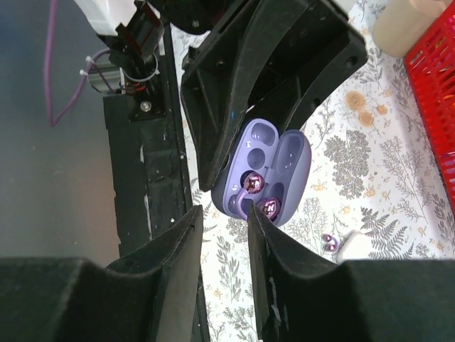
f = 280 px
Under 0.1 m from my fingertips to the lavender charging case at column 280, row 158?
yes

